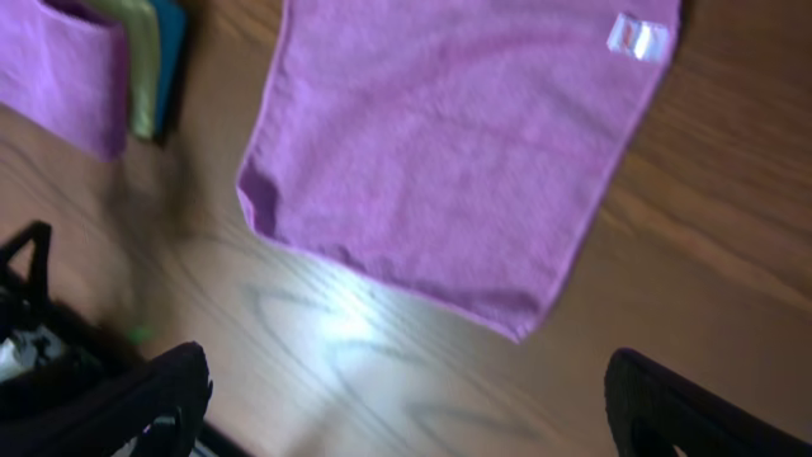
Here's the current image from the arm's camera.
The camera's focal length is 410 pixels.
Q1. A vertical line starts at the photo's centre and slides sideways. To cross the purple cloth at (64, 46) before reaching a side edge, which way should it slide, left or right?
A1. left

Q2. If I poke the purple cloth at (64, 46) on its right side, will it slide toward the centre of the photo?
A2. no

